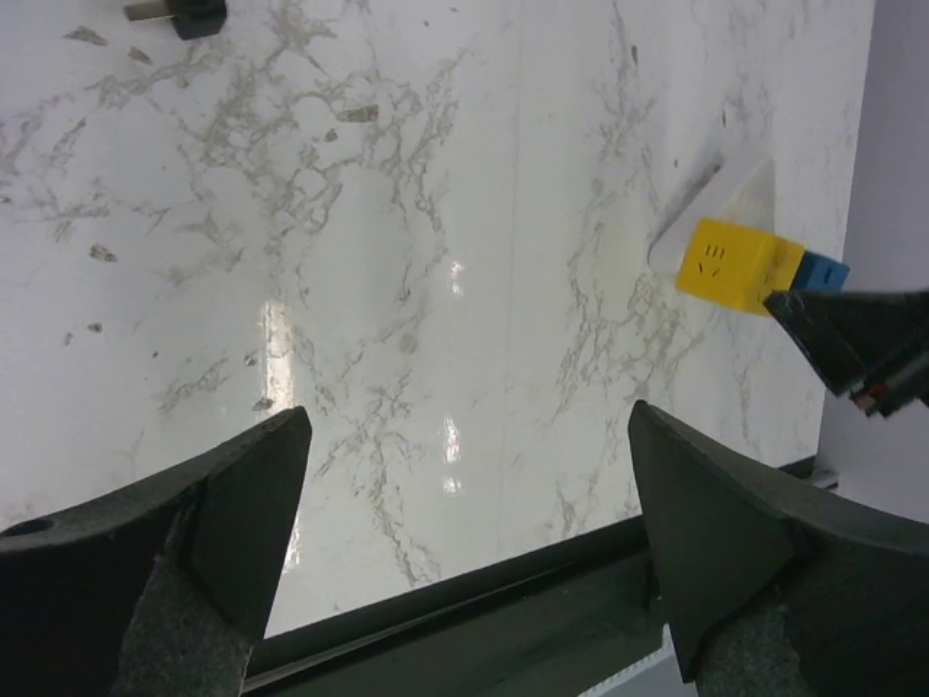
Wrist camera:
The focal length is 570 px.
### To centre the blue cube block seen at [820, 272] in the shot, which way should the camera pan, left or right?
[A] left [B] right
B

### Using clock directions with 12 straight ahead, is the yellow cube block seen at [733, 265] nearer 3 o'clock or 9 o'clock for someone behind the camera facing the same way?
[A] 3 o'clock [B] 9 o'clock
A

